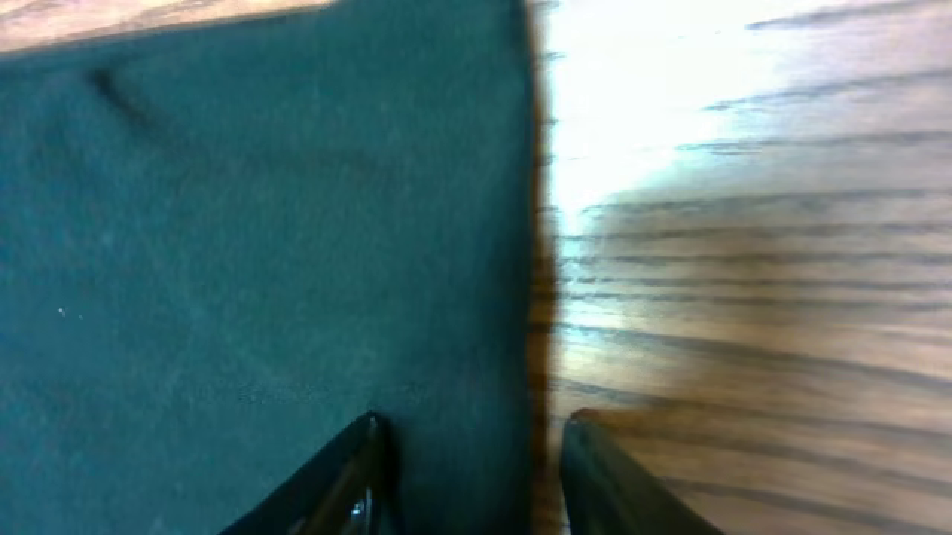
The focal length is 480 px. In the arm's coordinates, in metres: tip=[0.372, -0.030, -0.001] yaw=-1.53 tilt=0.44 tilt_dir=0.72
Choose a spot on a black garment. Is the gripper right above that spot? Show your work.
Black garment: at (265, 168)
Spot straight below the gripper: (481, 426)
Offset right in the image ≈ -0.054 m
Offset up in the image ≈ 0.056 m
Image right, in the arm's axes = (cos(yaw), sin(yaw)) = (cos(-1.53), sin(-1.53)) = (0.041, -0.999)
Image up, in the arm's axes = (-sin(yaw), cos(yaw)) = (0.999, 0.041)
Move = offset right × image right + offset up × image up = -0.054 × (0.041, -0.999) + 0.056 × (0.999, 0.041) = (0.054, 0.056) m
New position = tip + move = (0.372, -0.030) + (0.054, 0.056) = (0.426, 0.026) m
Length of the move = √(0.054² + 0.056²) = 0.078 m
Lined up (within 0.02 m)? 0.078 ≥ 0.02, so no
